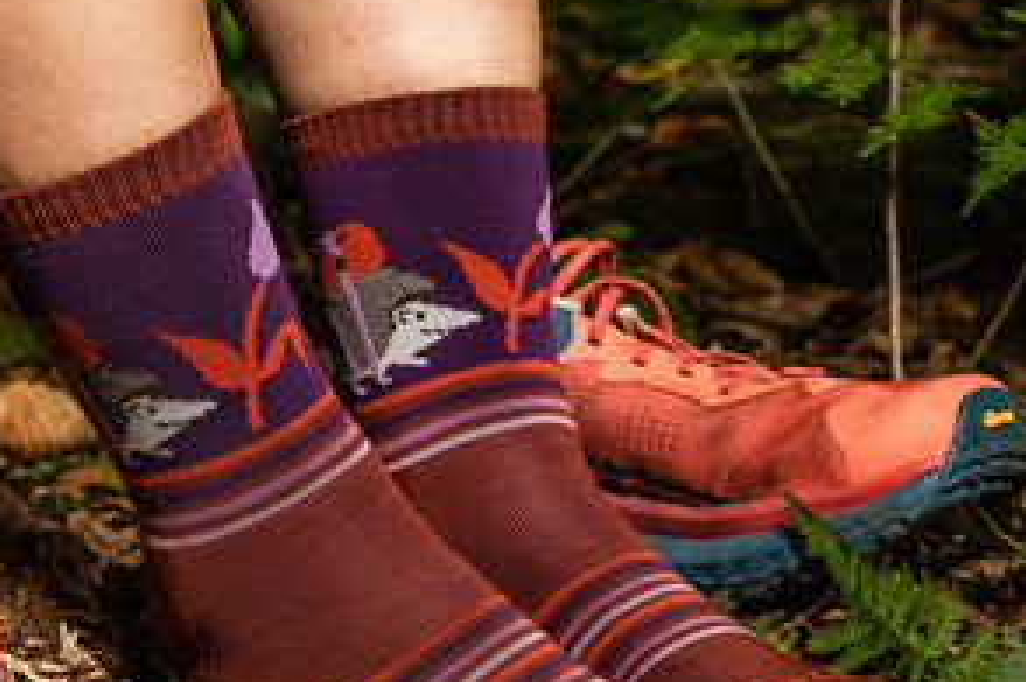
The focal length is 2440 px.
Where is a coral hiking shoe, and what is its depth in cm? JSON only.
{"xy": [761, 435], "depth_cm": 88.8}
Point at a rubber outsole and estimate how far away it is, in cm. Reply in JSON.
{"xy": [859, 526], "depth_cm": 86.7}
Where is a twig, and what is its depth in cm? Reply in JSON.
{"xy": [898, 75], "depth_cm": 99.9}
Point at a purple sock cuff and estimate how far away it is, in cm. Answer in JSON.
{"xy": [110, 183], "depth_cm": 71.8}
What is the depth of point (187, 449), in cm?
75.1
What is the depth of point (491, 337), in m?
0.827
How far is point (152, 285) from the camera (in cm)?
73.0
